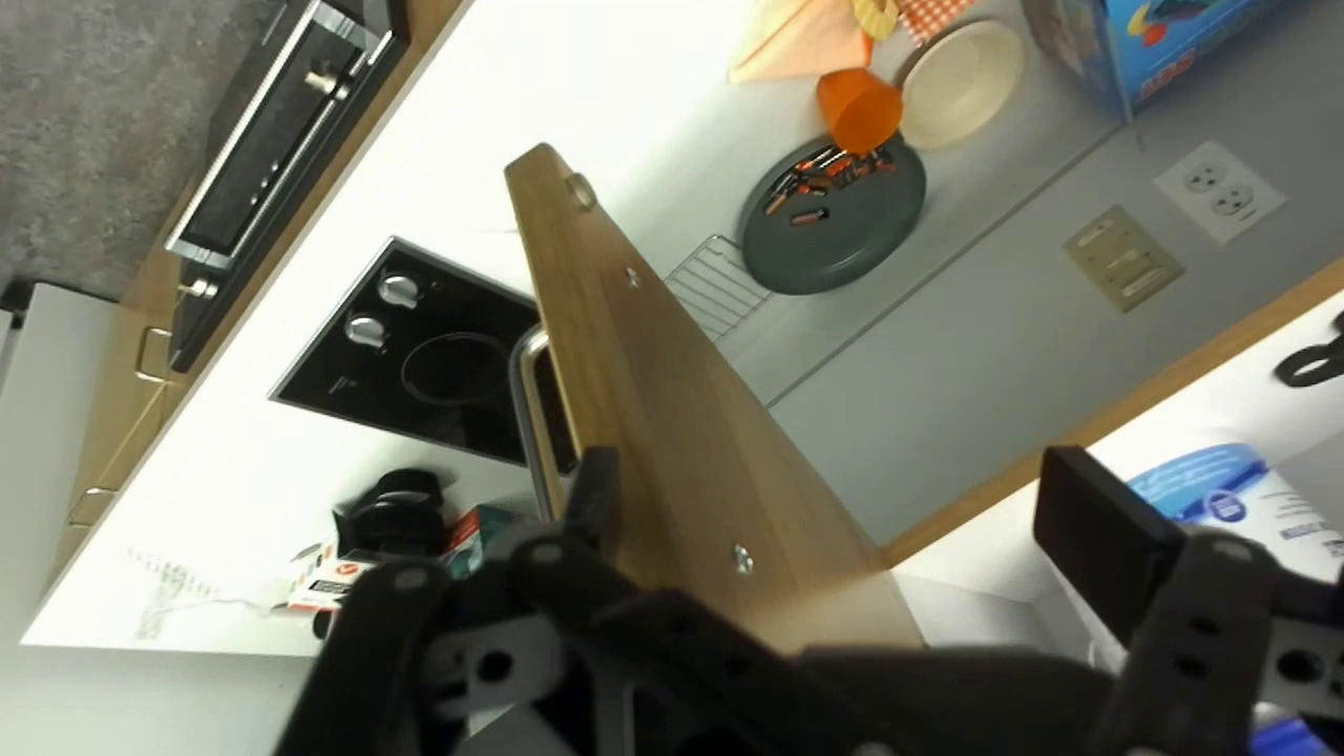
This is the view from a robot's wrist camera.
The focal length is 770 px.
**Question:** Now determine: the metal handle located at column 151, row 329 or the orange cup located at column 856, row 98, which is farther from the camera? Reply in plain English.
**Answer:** Between the metal handle located at column 151, row 329 and the orange cup located at column 856, row 98, the more distant from the lens is the metal handle.

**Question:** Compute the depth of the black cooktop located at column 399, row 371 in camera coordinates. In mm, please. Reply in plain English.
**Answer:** The range from the camera to the black cooktop located at column 399, row 371 is 1006 millimetres.

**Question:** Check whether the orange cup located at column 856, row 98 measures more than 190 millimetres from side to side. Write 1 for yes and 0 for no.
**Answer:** 0

